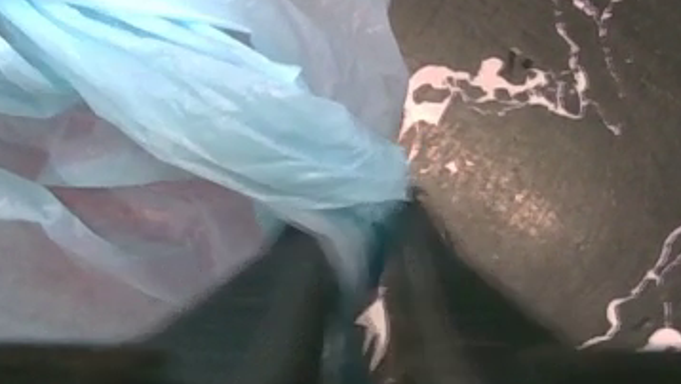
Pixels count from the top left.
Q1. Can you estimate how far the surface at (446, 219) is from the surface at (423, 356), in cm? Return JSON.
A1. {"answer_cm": 17.8}

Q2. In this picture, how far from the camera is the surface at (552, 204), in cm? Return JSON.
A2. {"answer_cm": 25.5}

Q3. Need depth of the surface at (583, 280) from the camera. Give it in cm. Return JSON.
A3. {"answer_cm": 25.6}

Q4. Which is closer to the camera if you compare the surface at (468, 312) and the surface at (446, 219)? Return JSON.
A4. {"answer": "surface at (468, 312)"}

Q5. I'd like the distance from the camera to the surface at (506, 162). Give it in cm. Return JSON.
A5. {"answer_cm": 25.5}

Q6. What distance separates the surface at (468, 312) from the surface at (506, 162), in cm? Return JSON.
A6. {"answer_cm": 17.0}

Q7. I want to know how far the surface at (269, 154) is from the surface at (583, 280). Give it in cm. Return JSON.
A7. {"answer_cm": 15.5}

